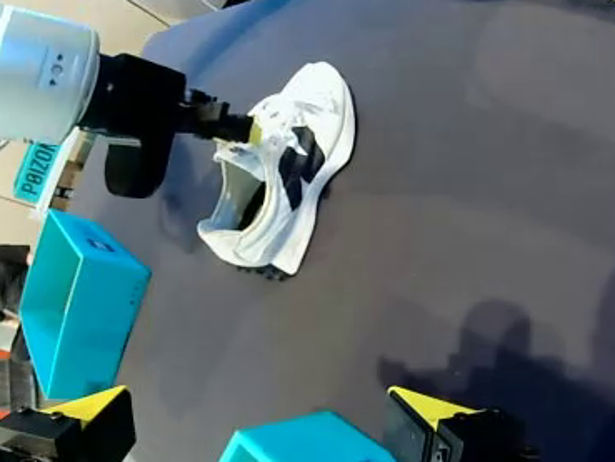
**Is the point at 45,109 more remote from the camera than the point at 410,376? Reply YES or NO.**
NO

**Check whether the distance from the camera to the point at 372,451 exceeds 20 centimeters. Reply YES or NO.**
YES

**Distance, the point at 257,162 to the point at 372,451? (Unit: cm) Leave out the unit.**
31.9

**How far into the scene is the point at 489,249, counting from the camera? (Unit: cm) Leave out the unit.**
31.5

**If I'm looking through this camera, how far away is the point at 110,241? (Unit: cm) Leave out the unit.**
67.1

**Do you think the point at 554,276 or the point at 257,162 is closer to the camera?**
point at 554,276

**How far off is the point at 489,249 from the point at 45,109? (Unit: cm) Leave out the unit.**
38.5

